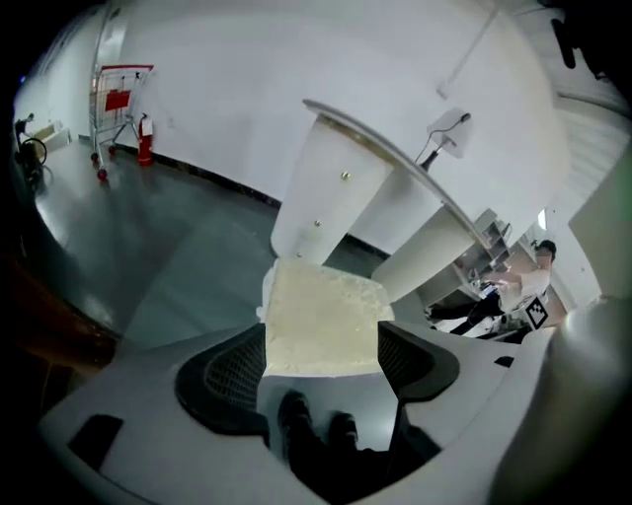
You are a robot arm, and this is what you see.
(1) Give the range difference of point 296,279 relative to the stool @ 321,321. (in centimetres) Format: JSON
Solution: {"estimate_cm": 4}
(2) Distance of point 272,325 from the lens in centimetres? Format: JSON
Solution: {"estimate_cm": 25}
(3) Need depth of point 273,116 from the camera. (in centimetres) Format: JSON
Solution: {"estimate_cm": 73}
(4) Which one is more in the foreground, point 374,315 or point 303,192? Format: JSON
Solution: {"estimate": "point 374,315"}
